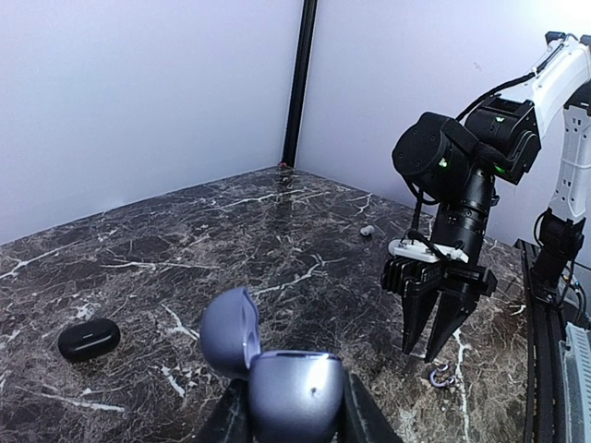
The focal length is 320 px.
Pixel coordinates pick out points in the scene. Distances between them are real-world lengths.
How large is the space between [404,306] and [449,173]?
0.434 ft

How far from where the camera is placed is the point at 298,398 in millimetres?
73

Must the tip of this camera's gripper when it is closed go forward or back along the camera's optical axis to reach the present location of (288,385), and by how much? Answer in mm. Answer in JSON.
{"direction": "back", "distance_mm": 18}

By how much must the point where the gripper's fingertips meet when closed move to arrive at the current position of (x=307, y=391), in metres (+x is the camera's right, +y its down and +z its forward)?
(0.002, -0.011, -0.019)

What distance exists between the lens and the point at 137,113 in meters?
0.552

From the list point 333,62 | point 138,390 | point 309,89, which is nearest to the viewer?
point 138,390

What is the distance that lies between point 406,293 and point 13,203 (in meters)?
0.589

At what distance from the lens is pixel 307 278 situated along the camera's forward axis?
16.88 inches

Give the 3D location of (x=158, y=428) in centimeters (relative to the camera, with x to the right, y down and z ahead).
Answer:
(-3.4, 5.4, 6.6)

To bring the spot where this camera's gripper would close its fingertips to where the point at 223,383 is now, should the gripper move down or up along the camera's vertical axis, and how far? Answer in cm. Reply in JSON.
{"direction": "down", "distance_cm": 9.1}

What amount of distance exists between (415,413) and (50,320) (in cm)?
36.4

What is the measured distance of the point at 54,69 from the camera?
0.383m

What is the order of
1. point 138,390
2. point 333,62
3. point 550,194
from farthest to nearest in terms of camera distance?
point 333,62, point 550,194, point 138,390

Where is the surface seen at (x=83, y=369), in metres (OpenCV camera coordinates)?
(-0.192, 0.138, 0.233)

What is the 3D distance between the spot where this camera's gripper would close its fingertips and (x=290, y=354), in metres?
0.023

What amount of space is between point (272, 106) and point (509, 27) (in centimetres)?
69.1

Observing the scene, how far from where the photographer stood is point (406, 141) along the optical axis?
279 millimetres

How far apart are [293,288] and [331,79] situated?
2.289 ft

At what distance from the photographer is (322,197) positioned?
73.5 centimetres

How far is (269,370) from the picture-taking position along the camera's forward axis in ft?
0.255

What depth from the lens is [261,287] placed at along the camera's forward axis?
0.398m

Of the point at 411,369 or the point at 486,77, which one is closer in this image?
the point at 411,369

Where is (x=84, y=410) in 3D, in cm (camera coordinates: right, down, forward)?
(-17.2, 15.8, 19.7)

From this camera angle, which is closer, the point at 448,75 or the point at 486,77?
the point at 486,77

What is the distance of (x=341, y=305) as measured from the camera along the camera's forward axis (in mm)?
382

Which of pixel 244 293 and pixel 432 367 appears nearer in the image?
pixel 244 293

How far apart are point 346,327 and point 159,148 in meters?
0.521
